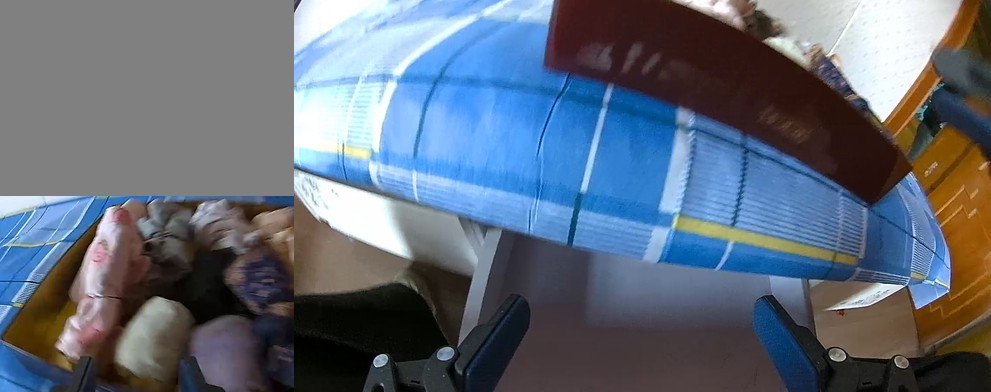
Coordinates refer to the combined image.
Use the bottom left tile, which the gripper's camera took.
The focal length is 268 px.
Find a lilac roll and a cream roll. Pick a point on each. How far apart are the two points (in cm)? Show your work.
Lilac roll: pixel (225, 354), depth ≈ 18.7 cm
Cream roll: pixel (156, 341), depth ≈ 20.7 cm
Offset across the image ≈ 5.1 cm
Depth offset = 20.7 − 18.7 = 2.0 cm
Distance = √(offset across the image² + depth offset²) = √(5.1² + 2.0²) = 5.5 cm
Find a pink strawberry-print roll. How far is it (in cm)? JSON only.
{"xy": [99, 284], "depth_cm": 24.5}
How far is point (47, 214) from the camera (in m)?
0.593
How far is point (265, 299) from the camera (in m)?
0.204
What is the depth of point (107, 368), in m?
0.227
